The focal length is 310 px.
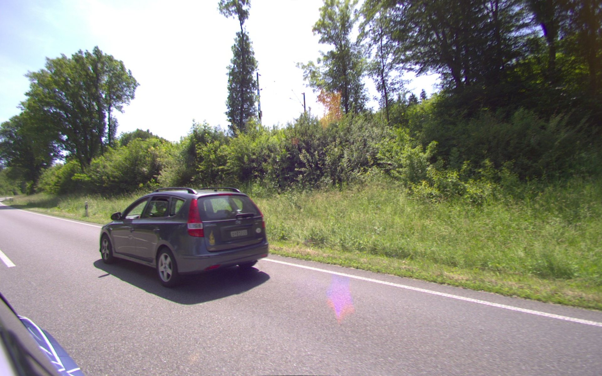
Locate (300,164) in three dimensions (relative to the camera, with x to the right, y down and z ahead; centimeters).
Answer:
(24, -113, 1649)

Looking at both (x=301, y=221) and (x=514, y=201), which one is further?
(x=514, y=201)

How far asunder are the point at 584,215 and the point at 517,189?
192cm

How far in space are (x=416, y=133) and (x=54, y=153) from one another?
47841 millimetres

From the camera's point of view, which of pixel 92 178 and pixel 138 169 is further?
pixel 92 178

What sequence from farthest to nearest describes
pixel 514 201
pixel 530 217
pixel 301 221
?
pixel 514 201 > pixel 530 217 > pixel 301 221

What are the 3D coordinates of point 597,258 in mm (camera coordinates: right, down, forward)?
(5336, 1239, 5549)

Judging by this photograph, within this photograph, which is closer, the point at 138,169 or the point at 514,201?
the point at 514,201

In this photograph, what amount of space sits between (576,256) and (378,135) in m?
12.2

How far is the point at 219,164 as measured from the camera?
2233 cm

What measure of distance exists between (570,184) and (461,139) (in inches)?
196

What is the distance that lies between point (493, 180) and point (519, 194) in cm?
119

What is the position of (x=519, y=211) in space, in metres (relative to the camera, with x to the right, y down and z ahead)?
(6.21, 0.65, 8.70)

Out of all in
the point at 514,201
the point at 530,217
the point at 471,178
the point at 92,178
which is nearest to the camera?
the point at 530,217

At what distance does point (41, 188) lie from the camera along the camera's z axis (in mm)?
68441

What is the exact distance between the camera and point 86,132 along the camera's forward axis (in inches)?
1907

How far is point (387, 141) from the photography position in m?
16.1

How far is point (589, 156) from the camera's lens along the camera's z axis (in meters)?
9.68

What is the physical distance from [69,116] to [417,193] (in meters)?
50.0

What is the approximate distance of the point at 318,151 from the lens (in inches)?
640

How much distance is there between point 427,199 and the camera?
35.8 ft

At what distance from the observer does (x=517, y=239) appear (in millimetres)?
7441

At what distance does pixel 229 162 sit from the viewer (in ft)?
67.9
